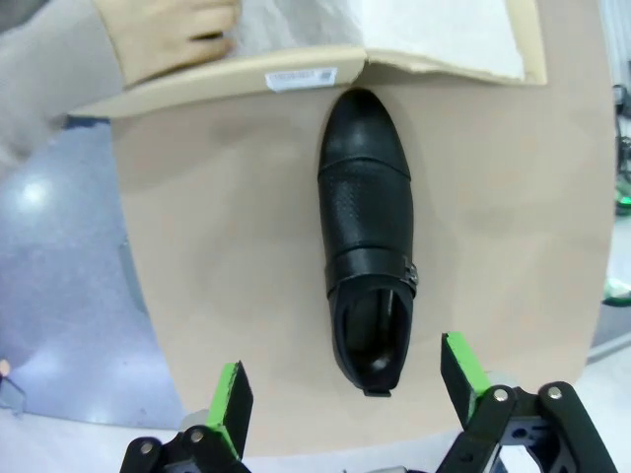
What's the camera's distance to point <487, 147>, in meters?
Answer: Around 0.342 meters.
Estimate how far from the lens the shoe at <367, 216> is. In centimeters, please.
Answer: Around 29.0 centimeters.
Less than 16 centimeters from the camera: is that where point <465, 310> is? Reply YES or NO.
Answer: NO.
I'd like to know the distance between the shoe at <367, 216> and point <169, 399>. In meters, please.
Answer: Around 1.615 meters.
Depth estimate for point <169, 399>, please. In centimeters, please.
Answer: Around 149.6 centimeters.
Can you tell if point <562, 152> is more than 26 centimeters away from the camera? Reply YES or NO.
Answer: YES.
